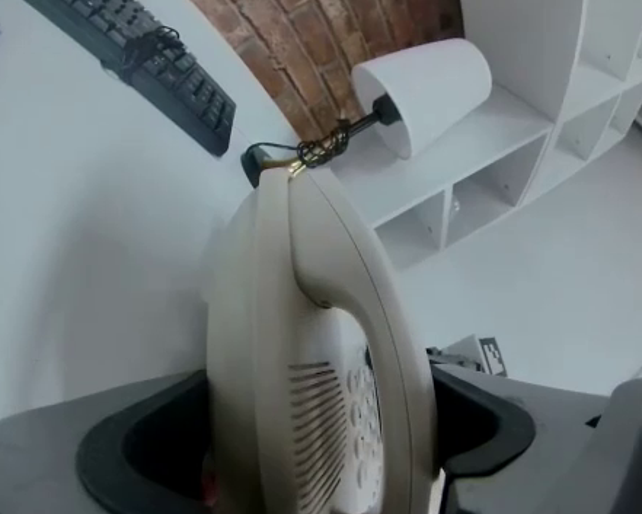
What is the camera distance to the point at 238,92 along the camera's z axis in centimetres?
28.9

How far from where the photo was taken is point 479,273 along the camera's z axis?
604 millimetres

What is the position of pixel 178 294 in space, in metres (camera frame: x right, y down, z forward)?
(-0.087, 0.023, 0.119)

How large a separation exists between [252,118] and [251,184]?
0.134 meters

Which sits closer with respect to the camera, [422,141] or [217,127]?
[217,127]

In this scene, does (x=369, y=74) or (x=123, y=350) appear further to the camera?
(x=369, y=74)

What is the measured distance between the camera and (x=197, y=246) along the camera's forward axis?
5.88 inches

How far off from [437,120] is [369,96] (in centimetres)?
10.9

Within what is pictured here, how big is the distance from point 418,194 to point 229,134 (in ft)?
0.915

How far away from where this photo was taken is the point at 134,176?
11.5cm

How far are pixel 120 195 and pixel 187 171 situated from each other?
81 millimetres

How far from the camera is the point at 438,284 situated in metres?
0.646

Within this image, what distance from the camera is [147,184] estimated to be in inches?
4.90

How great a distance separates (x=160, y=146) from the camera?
150mm

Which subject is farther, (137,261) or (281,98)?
(281,98)

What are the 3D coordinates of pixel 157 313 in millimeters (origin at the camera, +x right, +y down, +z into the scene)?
(-89, 31, 101)

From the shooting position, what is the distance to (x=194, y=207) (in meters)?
0.163

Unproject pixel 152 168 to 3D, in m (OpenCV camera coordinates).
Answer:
(-0.124, -0.067, 0.133)

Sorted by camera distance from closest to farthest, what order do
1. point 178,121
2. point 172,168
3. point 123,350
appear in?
point 123,350 → point 172,168 → point 178,121

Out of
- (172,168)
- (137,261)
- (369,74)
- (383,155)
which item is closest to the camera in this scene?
(137,261)

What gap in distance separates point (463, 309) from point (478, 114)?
20.40 inches

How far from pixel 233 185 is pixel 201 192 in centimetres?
6.6

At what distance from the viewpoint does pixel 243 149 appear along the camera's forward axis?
0.295 m
